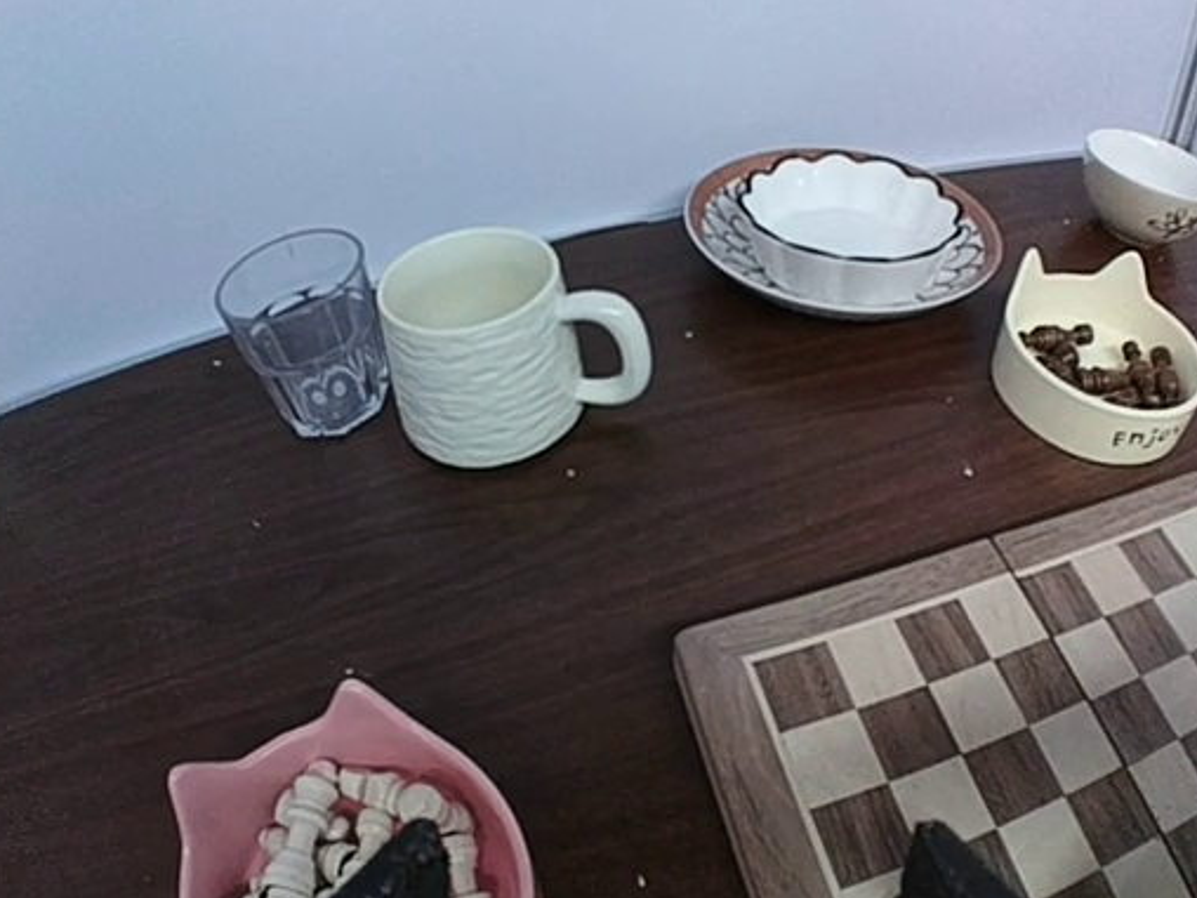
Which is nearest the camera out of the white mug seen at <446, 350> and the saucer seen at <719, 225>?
It looks like the white mug is nearer.
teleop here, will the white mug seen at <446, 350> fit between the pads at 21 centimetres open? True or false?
true
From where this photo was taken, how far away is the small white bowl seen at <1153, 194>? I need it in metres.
Depth: 0.481 metres.
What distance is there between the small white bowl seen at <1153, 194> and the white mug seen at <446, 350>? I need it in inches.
Close to 19.3 inches.
